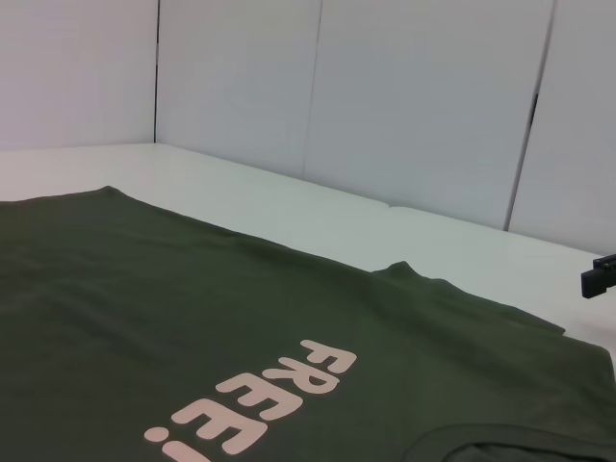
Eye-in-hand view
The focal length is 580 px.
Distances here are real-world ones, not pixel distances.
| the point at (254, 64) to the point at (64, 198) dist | 17.5 in |
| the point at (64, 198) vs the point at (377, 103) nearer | The point at (64, 198) |
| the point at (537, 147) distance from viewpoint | 31.4 in |
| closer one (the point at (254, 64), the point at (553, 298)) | The point at (553, 298) |
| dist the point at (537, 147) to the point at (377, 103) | 9.8 in |
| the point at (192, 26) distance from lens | 43.1 in |
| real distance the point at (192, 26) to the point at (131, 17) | 4.4 in |
